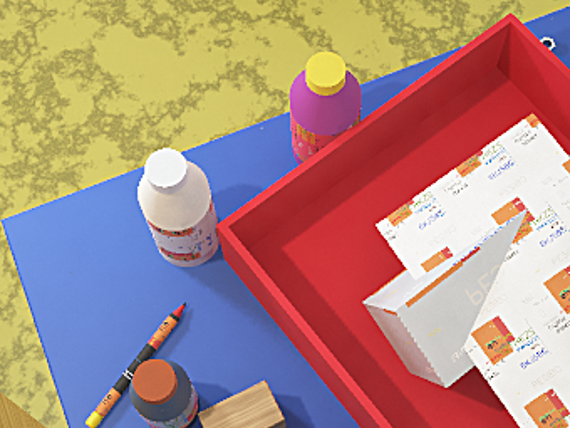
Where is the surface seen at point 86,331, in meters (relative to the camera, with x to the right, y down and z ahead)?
(-0.161, 0.095, 0.838)

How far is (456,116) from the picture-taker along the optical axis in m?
0.90

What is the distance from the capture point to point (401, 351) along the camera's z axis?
0.79 meters

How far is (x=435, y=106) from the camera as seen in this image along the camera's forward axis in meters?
0.89

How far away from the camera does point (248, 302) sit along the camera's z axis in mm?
843

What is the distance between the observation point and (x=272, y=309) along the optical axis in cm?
81.0

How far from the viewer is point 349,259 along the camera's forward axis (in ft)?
2.79

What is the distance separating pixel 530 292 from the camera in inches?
29.46

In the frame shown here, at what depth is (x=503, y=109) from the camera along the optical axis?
0.90m
